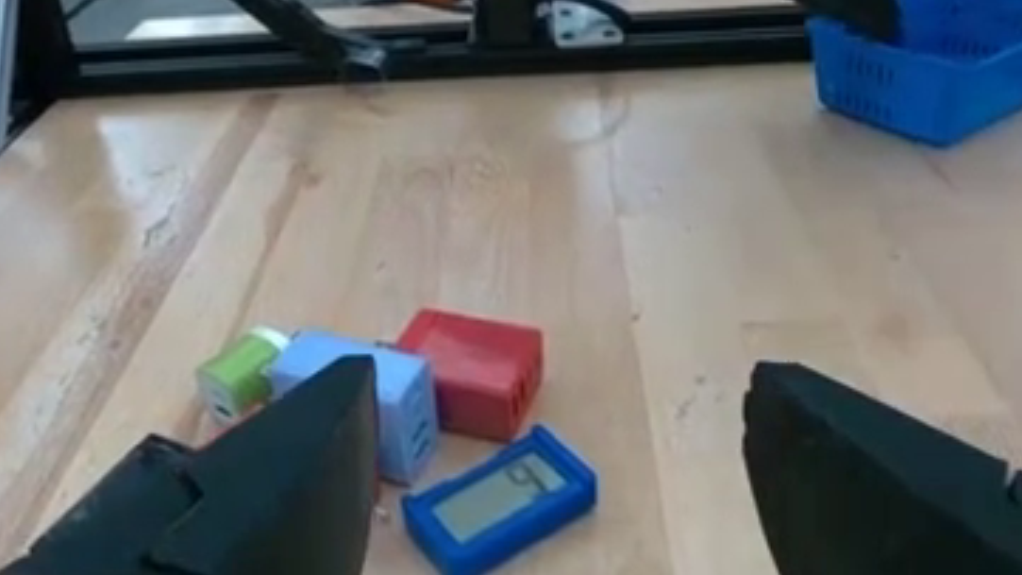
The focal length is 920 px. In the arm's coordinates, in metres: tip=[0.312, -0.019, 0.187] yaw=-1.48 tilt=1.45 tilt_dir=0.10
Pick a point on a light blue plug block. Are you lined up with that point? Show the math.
Light blue plug block: pixel (411, 383)
Spot straight below the gripper: below the picture
Offset right in the picture ≈ -0.041 m
Offset up in the picture ≈ 0.182 m
Picture right, in the arm's axes = (cos(yaw), sin(yaw)) = (cos(-1.48), sin(-1.48)) = (0.091, -0.996)
Picture up, in the arm's axes = (-sin(yaw), cos(yaw)) = (0.996, 0.091)
Move = offset right × picture right + offset up × picture up = -0.041 × (0.091, -0.996) + 0.182 × (0.996, 0.091) = (0.178, 0.057) m
Target = tip + move = (0.312, -0.019) + (0.178, 0.057) = (0.490, 0.038) m
Distance to move = √(0.178² + 0.057²) = 0.187 m
Lined up (within 0.02 m)? 0.187 ≥ 0.02, so no
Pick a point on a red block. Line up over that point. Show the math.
Red block: pixel (485, 355)
Spot straight below the gripper: below the picture
Offset right in the picture ≈ -0.014 m
Offset up in the picture ≈ 0.218 m
Picture right, in the arm's axes = (cos(yaw), sin(yaw)) = (cos(-1.48), sin(-1.48)) = (0.091, -0.996)
Picture up, in the arm's axes = (-sin(yaw), cos(yaw)) = (0.996, 0.091)
Move = offset right × picture right + offset up × picture up = -0.014 × (0.091, -0.996) + 0.218 × (0.996, 0.091) = (0.216, 0.034) m
Target = tip + move = (0.312, -0.019) + (0.216, 0.034) = (0.528, 0.015) m
Distance to move = √(0.216² + 0.034²) = 0.219 m
Lined up already (within 0.02 m)? 0.219 ≥ 0.02, so no
